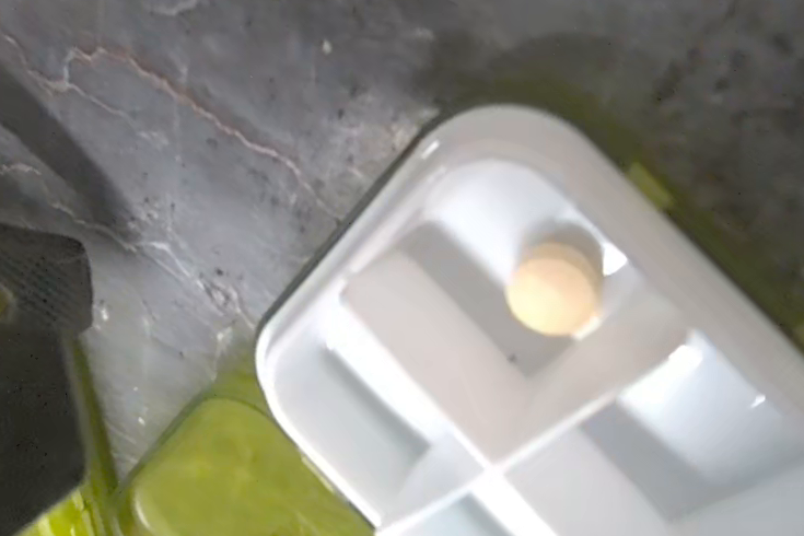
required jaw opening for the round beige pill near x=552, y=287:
1 cm
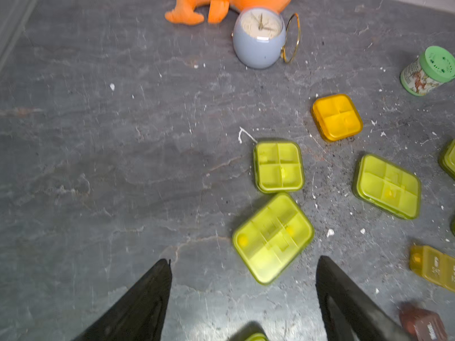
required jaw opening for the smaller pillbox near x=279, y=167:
7 cm
